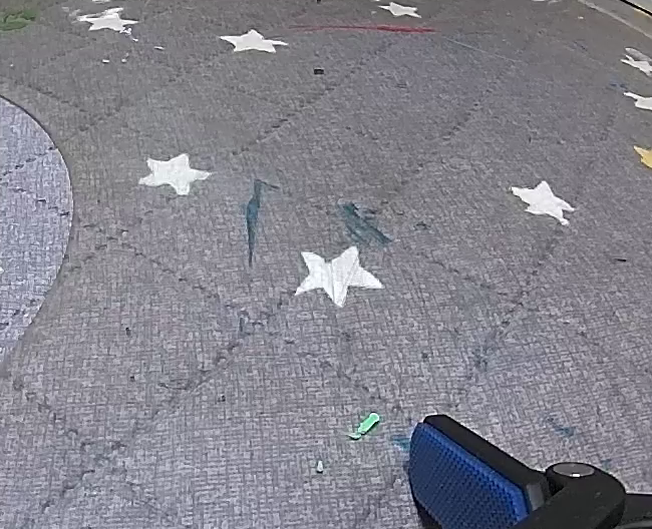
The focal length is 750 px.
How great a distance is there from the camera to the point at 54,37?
312mm

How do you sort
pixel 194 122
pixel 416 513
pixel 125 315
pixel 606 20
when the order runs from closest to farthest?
pixel 416 513 → pixel 125 315 → pixel 194 122 → pixel 606 20

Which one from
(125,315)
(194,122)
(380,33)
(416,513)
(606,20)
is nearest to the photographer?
(416,513)

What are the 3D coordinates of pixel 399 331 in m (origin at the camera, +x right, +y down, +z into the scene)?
(0.019, 0.017, 0.189)

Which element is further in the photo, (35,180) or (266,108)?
(266,108)

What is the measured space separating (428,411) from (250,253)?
6.9 cm

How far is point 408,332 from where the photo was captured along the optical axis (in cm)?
19.0

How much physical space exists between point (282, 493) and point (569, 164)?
176 mm

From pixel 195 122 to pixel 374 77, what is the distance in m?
0.086

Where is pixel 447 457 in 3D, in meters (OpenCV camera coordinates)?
(0.020, 0.030, 0.115)

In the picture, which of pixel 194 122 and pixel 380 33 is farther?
pixel 380 33

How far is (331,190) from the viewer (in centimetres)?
23.6

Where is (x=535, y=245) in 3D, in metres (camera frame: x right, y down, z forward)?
(0.065, -0.005, 0.225)

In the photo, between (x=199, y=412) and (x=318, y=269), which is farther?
(x=318, y=269)

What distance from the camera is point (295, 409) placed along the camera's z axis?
16.5 cm

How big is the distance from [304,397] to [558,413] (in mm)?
61

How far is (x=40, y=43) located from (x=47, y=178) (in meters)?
0.113

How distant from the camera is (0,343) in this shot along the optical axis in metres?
0.171

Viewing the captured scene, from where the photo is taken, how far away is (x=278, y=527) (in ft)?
0.464

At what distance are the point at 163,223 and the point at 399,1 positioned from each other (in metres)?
0.235

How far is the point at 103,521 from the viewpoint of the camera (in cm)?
13.6

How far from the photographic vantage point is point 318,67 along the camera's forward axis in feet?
1.010

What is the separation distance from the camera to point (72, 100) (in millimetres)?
267
